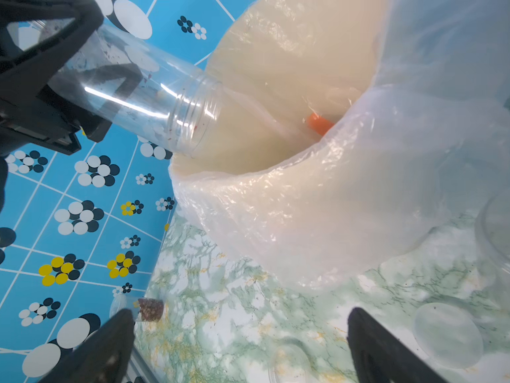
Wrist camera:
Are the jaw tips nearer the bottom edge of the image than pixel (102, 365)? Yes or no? No.
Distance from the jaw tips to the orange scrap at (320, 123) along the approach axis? Approx. 271 mm.
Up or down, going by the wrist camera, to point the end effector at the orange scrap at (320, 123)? Up.
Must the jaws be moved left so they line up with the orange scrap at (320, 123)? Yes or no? No.
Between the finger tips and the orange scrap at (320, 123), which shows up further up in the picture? The orange scrap at (320, 123).
